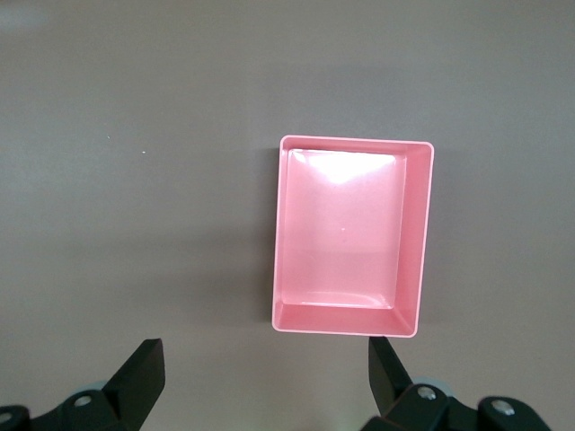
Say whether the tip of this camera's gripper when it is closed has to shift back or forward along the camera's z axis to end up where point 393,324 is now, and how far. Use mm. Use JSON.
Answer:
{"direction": "forward", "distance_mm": 450}

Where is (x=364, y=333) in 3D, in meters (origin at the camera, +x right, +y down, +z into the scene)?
(0.124, 0.194, 0.577)

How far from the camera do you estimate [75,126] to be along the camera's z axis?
64.3cm

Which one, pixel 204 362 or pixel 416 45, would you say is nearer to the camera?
pixel 416 45

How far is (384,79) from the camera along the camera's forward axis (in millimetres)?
621

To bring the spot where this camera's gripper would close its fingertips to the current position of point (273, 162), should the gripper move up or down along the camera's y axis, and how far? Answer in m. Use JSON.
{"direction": "up", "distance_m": 0.159}

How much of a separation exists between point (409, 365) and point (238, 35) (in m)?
0.702

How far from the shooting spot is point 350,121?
631 mm

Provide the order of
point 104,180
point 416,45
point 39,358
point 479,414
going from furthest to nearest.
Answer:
point 39,358
point 104,180
point 416,45
point 479,414

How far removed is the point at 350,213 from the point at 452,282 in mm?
237

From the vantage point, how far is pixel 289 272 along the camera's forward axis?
26.28 inches

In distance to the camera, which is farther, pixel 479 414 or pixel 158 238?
pixel 158 238

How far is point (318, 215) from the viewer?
0.653 m

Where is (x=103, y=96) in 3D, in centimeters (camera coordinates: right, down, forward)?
(-34.3, -22.2, 63.6)

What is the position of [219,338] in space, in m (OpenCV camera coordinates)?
(-0.138, 0.241, 0.685)

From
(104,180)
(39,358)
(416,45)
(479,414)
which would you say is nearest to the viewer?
(479,414)

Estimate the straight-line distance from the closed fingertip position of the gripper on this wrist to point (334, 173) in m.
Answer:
0.507

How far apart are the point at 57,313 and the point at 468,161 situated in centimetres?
84.7

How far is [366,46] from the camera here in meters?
0.615

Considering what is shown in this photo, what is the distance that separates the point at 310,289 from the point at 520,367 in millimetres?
444

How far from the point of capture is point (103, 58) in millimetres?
628

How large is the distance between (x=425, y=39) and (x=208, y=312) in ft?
2.110

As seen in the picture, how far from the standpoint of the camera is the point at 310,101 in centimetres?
62.8

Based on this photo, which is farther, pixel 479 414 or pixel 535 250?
pixel 535 250

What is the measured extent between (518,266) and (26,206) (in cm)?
94.9

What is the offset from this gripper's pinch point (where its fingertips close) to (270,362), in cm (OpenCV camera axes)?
(-2.6, 22.9, 52.4)

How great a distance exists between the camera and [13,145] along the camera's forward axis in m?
0.650
